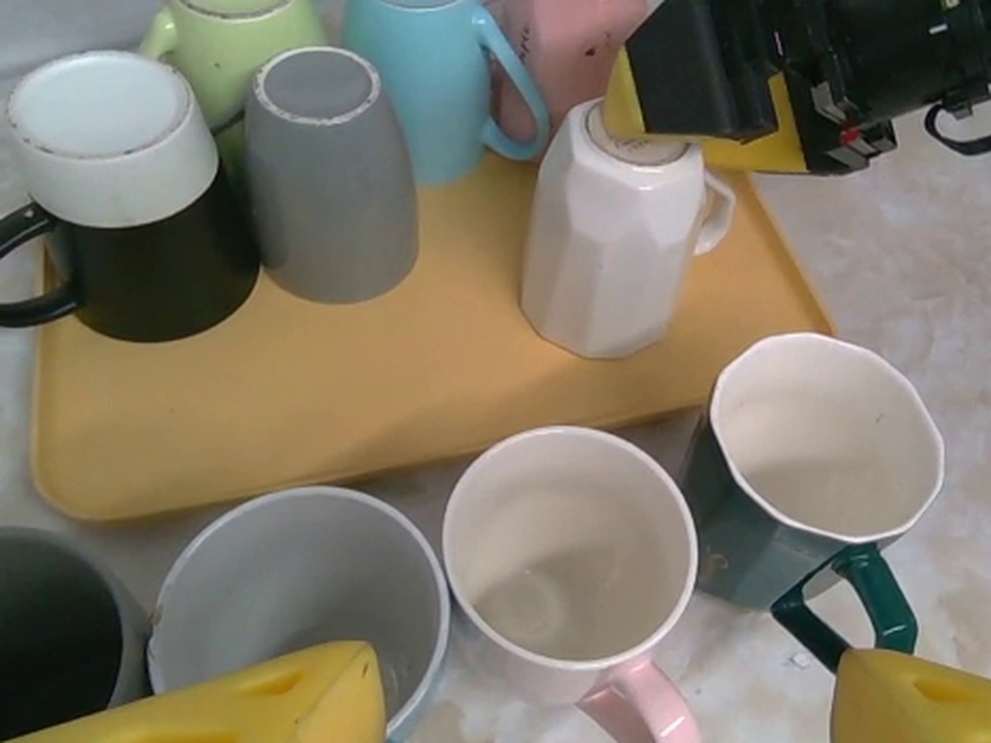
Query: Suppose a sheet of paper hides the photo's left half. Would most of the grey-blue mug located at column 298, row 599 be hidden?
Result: yes
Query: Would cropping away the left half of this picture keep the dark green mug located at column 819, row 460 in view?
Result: yes
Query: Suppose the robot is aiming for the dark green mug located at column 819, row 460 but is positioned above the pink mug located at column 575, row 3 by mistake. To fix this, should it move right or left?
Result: right
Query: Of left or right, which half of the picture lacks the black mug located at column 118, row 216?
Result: right
